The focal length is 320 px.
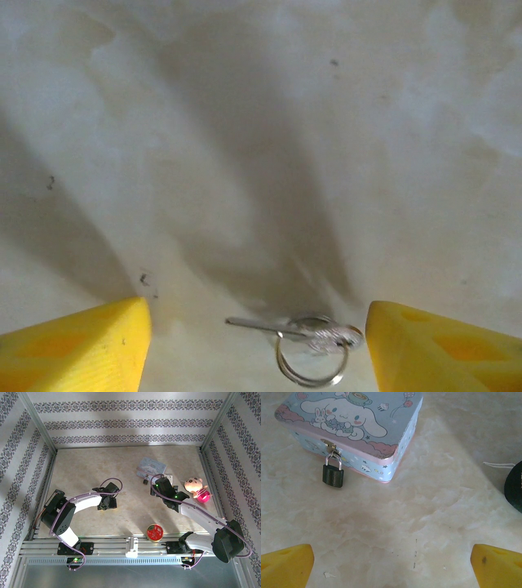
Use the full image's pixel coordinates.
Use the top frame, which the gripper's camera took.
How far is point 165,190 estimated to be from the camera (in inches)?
3.46

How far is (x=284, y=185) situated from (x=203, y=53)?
0.040m

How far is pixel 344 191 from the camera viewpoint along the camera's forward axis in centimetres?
8.9

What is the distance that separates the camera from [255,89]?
83 millimetres

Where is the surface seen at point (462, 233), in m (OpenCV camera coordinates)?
(0.060, 0.010, 0.092)

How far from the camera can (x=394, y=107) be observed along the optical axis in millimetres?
85

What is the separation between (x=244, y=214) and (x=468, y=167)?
64 mm

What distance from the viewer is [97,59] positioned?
0.265 ft

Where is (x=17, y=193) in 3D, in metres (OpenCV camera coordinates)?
(-0.065, -0.002, 0.087)

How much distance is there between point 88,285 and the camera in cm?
9.3

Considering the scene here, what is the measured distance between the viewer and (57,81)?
82mm

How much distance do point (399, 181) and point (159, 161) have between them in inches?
2.59

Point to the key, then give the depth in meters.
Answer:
[297,329], 0.097 meters

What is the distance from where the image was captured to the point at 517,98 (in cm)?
8.5

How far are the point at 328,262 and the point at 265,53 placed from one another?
0.195ft
